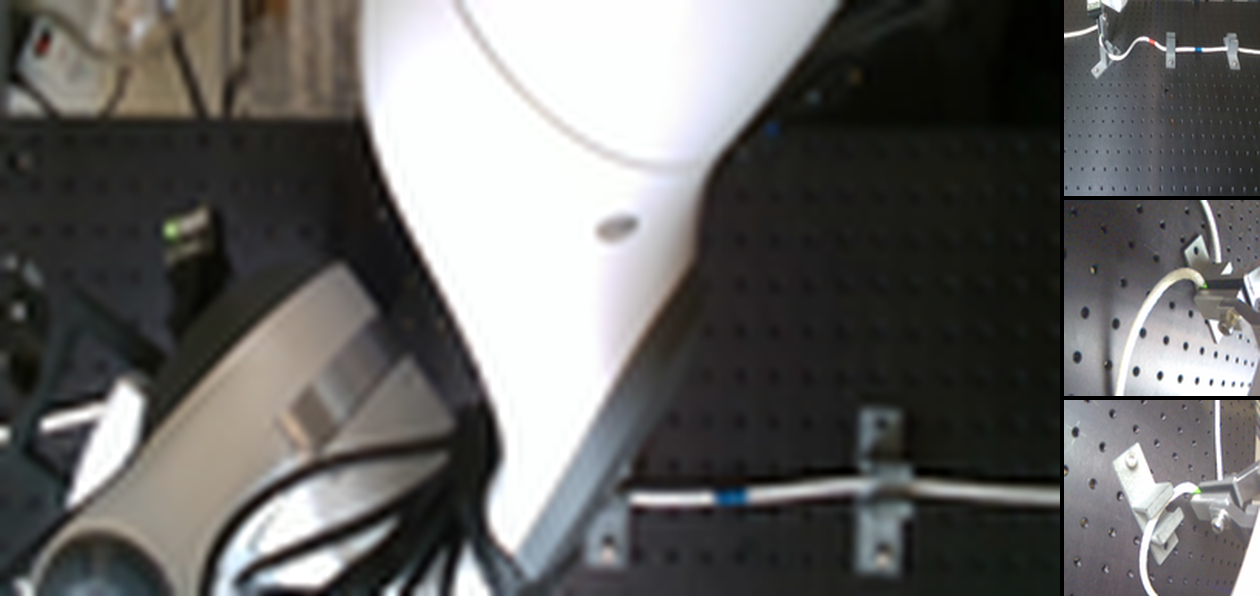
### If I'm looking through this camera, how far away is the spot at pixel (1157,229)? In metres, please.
0.163 m.

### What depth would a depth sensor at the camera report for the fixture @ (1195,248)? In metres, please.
0.189 m.

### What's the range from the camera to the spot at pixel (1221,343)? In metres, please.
0.213 m.

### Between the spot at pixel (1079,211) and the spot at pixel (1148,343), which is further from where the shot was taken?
The spot at pixel (1148,343).

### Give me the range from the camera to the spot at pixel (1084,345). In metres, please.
0.125 m.

